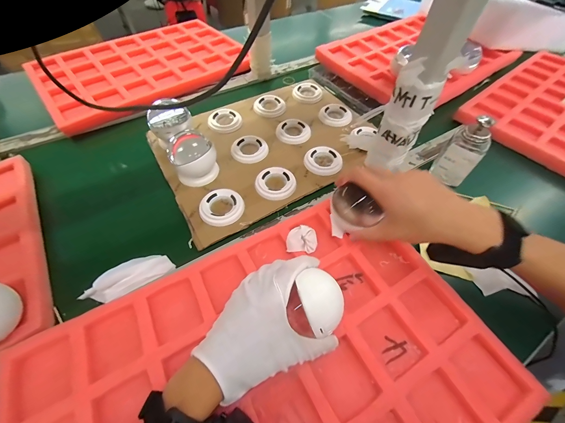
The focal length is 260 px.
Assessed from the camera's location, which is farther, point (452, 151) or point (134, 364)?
point (452, 151)

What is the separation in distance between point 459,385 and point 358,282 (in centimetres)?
14.5

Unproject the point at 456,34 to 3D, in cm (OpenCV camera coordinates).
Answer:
(18.6, -19.0, 27.4)

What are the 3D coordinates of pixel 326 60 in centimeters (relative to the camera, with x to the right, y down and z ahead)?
(11.6, -39.8, 67.8)

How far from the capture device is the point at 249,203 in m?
0.435

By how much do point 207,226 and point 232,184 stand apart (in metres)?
0.091

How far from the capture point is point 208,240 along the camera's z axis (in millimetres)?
397

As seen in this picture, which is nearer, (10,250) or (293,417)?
(293,417)

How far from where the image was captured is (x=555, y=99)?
628 mm

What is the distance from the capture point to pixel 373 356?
290mm

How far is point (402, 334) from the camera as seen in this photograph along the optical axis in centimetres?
31.3

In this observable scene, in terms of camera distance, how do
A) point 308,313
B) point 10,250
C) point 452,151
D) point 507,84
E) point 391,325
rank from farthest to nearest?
point 507,84
point 452,151
point 10,250
point 391,325
point 308,313

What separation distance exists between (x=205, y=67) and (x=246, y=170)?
0.371 meters

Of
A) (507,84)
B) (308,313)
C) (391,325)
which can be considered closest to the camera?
(308,313)

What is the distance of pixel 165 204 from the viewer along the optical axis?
53.8cm

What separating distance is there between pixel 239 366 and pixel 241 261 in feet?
0.463

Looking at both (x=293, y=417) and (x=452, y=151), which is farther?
(x=452, y=151)

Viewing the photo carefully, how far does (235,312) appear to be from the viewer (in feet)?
0.879

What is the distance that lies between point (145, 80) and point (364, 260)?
63.9cm

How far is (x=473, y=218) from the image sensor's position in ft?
0.900

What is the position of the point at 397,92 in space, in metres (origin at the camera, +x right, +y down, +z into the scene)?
(0.154, -0.159, 0.344)

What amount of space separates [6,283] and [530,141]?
2.970ft

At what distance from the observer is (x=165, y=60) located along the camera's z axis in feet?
2.212
